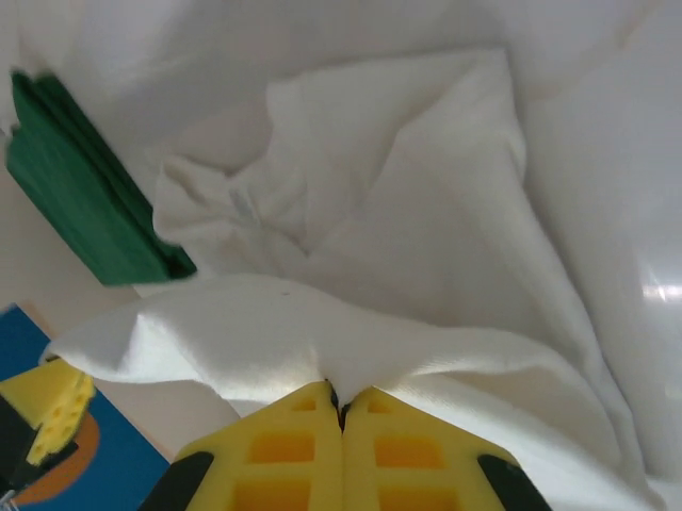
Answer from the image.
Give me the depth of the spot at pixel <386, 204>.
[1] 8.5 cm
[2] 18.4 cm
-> [2] 18.4 cm
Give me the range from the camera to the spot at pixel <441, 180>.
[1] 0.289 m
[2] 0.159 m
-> [2] 0.159 m
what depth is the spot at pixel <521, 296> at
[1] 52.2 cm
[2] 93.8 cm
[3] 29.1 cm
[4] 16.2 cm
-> [4] 16.2 cm
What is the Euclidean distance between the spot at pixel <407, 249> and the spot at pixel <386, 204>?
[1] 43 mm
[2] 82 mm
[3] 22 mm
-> [3] 22 mm
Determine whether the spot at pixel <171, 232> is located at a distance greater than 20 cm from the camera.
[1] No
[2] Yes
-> [2] Yes
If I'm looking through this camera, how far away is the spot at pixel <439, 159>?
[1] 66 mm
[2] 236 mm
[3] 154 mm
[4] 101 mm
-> [3] 154 mm
